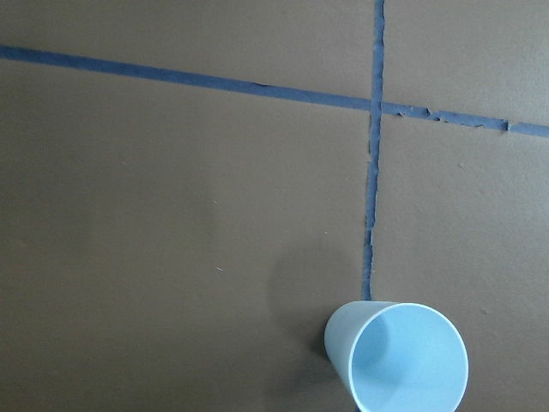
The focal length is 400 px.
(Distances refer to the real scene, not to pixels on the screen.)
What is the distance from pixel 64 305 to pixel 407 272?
0.878 feet

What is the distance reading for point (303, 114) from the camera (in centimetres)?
33.0

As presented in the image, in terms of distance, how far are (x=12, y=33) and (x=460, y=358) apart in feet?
1.291

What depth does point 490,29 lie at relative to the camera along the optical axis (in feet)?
1.202

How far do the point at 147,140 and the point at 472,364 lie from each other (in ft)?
1.068

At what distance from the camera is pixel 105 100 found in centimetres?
30.4

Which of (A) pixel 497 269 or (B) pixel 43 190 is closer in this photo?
(B) pixel 43 190

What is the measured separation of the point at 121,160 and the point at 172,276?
0.318ft

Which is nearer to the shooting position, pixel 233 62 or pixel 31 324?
pixel 31 324

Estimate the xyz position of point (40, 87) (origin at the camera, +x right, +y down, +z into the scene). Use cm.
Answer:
(-17.5, -9.1, 29.7)

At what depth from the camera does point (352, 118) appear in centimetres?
33.7

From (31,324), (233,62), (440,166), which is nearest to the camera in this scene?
(31,324)

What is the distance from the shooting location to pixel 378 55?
0.346 m

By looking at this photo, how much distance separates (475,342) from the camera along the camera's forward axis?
34.1cm

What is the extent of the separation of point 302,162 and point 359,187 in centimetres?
5.3

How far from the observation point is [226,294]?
1.012 ft

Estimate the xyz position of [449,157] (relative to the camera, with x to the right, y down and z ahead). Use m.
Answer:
(0.153, -0.045, 0.350)

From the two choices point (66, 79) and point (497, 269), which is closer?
point (66, 79)

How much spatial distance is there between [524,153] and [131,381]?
1.257 feet

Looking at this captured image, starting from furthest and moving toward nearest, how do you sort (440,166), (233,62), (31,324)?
(440,166) → (233,62) → (31,324)

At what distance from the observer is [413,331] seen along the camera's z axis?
11.63 inches

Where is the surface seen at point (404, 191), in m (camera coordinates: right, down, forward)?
(0.110, -0.014, 0.340)

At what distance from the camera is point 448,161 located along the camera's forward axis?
1.146ft
